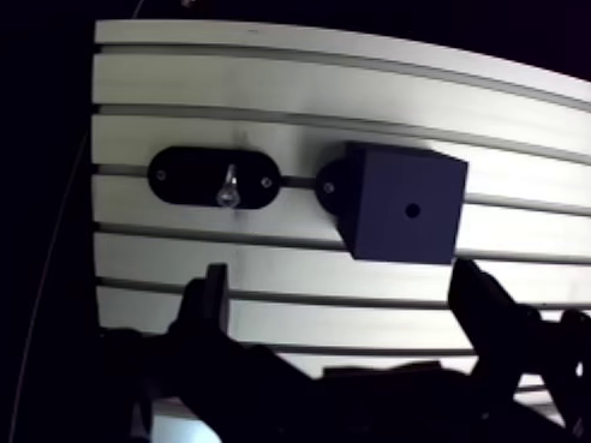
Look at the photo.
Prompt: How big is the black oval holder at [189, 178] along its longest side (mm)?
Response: My estimate is 107 millimetres.

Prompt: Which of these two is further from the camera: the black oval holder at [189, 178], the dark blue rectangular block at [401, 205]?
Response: The black oval holder, it's more distant.

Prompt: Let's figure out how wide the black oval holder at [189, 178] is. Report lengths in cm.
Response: It measures about 4.6 centimetres.

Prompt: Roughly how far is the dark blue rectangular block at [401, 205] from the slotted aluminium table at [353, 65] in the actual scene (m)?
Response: The distance is about 0.127 metres.

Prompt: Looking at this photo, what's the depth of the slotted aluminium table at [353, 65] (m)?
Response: I'd say 0.349 metres.

